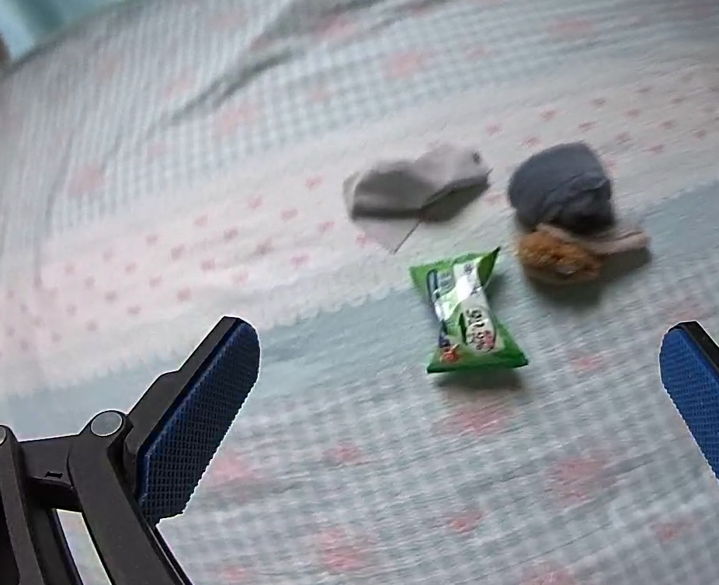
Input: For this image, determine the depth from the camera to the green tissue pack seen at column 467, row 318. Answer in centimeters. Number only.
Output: 34.9
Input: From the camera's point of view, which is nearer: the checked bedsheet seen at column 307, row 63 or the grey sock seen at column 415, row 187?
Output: grey sock
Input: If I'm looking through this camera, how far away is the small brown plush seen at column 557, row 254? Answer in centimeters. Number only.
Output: 35.0
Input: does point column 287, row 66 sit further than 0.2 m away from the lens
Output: yes
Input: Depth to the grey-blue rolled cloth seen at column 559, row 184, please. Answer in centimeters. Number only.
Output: 33.9
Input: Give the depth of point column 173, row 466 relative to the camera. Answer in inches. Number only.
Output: 3.4
